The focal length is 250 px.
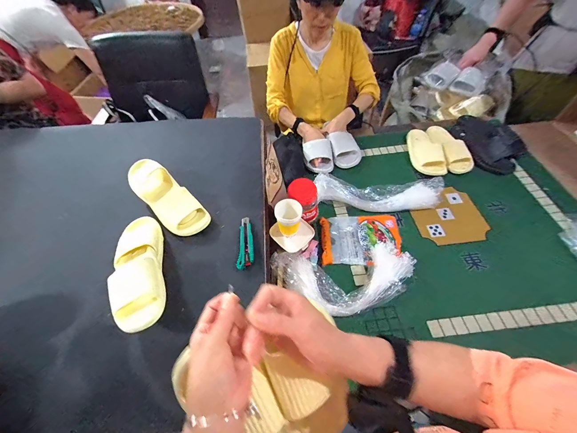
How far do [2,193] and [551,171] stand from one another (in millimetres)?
1939

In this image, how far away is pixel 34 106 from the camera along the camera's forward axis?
123.8 centimetres

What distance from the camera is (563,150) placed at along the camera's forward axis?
843 mm

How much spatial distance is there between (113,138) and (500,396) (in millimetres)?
1354

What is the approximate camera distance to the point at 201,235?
69.6cm

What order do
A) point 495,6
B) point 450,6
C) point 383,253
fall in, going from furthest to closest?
point 450,6
point 495,6
point 383,253

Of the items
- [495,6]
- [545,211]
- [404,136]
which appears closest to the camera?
[545,211]

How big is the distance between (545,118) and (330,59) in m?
1.21

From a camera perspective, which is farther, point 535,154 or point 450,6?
point 450,6

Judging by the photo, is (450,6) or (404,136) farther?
(450,6)

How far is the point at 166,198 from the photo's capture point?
726 millimetres

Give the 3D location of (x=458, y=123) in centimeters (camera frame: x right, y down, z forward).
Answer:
(69.5, -38.1, 103.5)

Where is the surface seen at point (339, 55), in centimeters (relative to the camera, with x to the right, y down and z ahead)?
(20.2, -64.1, 100.7)

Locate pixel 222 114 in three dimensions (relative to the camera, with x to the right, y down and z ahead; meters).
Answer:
(-0.600, -0.931, 2.302)

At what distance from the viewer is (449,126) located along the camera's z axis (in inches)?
40.99

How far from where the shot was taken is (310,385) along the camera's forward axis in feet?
1.03

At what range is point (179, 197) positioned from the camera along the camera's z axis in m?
0.73

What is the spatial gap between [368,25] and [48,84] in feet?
7.66

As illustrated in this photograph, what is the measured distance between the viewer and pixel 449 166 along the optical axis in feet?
3.08

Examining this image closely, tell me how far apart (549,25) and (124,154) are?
1.75 metres

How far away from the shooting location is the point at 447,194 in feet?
2.81

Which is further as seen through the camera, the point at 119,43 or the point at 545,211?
the point at 119,43

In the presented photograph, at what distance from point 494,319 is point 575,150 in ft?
2.26
